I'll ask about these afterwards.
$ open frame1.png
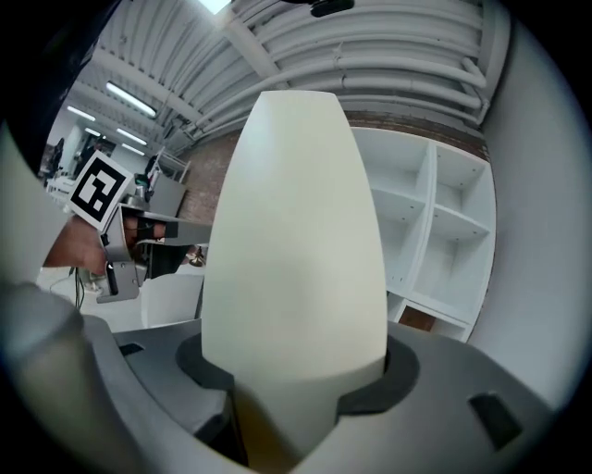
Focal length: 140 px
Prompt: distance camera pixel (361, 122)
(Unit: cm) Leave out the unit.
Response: 89.0

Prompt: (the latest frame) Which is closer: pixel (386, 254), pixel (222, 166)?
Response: pixel (386, 254)

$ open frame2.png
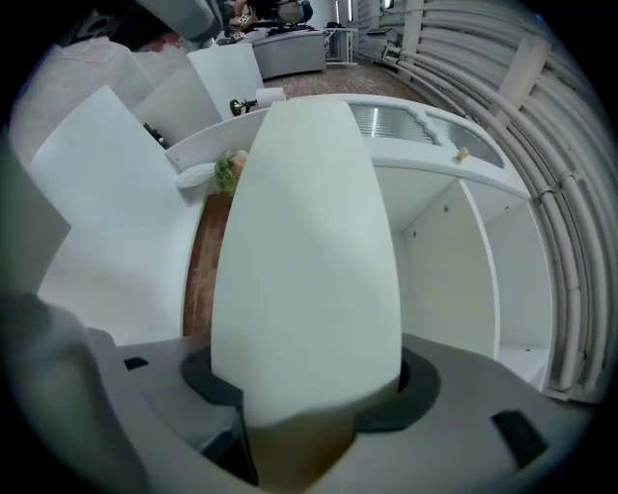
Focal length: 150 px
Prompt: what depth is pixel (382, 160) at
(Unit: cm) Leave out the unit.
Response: 18.0

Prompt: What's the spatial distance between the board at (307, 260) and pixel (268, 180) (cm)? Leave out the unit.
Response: 4.9

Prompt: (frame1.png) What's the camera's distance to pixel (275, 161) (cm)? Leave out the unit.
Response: 7.6

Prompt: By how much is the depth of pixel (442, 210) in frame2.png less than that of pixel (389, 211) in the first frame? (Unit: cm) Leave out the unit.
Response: 32.6

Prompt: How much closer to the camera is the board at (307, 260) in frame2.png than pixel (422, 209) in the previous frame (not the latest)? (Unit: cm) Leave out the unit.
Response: 33.6

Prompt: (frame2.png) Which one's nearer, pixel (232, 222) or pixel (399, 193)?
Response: pixel (232, 222)

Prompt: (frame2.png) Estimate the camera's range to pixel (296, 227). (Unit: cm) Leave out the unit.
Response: 6.4

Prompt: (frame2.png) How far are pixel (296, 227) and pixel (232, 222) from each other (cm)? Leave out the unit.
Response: 3.3

